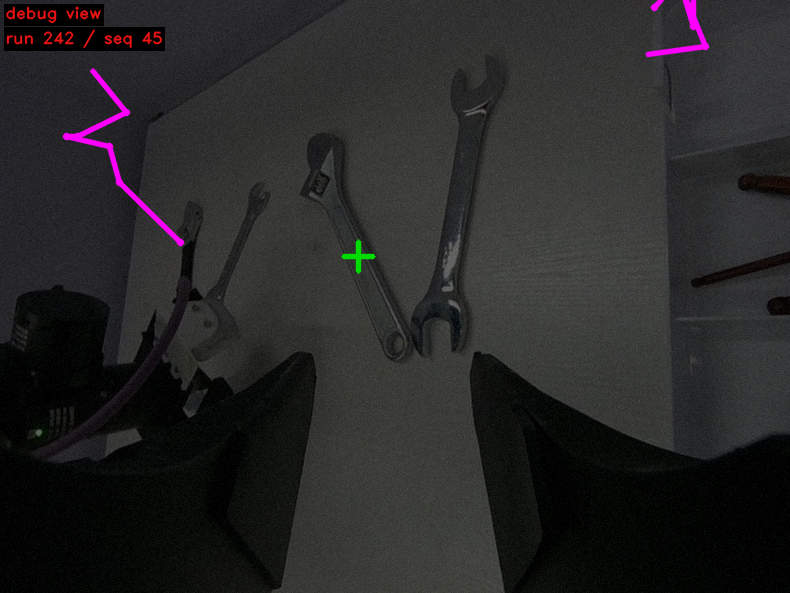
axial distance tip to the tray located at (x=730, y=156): 12.3 cm
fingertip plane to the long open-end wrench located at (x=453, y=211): 20.2 cm
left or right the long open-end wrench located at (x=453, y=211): right
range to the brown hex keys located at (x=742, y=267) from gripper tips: 19.5 cm
